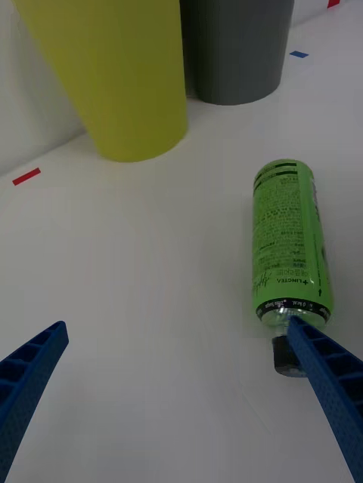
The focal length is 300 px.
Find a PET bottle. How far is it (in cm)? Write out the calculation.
Location: (291, 241)
Edges: (252, 274), (326, 263)
Span in the image = sqrt((326 - 252)^2 + (274 - 263)^2) = 75 px
Real span: about 6.0 cm
Depth = focal length * real span / span in the image = 300 * 6.0 / 75 = 24.0 cm
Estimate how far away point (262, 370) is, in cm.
23.9
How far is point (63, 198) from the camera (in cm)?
43.6
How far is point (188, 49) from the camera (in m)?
0.49
